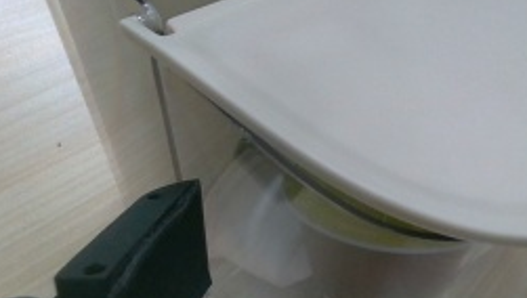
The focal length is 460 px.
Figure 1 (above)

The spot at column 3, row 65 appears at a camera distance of 10.8 in.
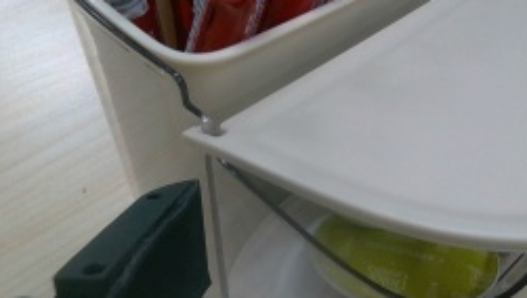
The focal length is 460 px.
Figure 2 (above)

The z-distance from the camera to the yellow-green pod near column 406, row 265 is 4.6 in.
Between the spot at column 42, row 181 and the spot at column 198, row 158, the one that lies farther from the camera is the spot at column 42, row 181.
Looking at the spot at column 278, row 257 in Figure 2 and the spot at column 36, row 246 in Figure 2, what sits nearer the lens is the spot at column 278, row 257 in Figure 2.
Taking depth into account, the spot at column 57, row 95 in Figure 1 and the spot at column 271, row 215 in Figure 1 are 6.9 in apart.
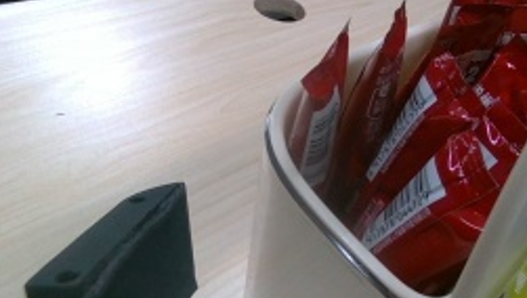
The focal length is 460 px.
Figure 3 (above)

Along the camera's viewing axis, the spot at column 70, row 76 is 13.0 in out.
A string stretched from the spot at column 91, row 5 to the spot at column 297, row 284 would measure 13.5 in.
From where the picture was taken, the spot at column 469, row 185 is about 3.8 in away.
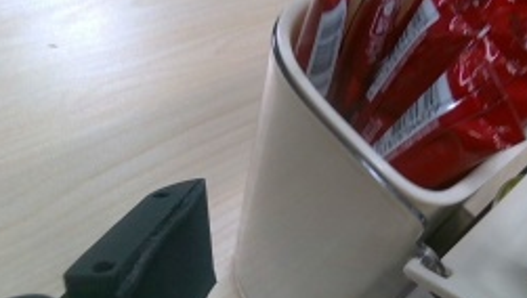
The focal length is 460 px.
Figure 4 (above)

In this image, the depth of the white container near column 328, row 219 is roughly 4.9 in.
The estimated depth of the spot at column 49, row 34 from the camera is 12.1 in.
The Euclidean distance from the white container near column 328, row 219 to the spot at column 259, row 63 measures 8.7 in.
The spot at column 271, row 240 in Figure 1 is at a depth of 5.4 in.
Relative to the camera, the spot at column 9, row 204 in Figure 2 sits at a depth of 9.5 in.
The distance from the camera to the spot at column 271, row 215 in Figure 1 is 5.2 in.
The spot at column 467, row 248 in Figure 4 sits 4.1 in from the camera.
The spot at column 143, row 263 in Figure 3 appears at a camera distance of 3.0 in.
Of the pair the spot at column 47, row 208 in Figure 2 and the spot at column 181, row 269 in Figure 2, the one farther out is the spot at column 47, row 208 in Figure 2.
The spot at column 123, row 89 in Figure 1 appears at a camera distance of 5.0 in.
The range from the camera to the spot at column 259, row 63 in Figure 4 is 12.9 in.
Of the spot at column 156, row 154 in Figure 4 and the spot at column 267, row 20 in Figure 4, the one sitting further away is the spot at column 267, row 20 in Figure 4.
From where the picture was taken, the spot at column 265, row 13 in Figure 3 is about 17.7 in away.
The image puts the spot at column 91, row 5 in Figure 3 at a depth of 15.6 in.
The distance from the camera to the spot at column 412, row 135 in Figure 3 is 4.8 in.
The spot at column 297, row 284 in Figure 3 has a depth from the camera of 4.8 in.
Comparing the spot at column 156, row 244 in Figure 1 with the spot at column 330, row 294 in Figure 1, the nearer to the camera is the spot at column 156, row 244 in Figure 1.
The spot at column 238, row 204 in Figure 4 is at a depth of 9.8 in.
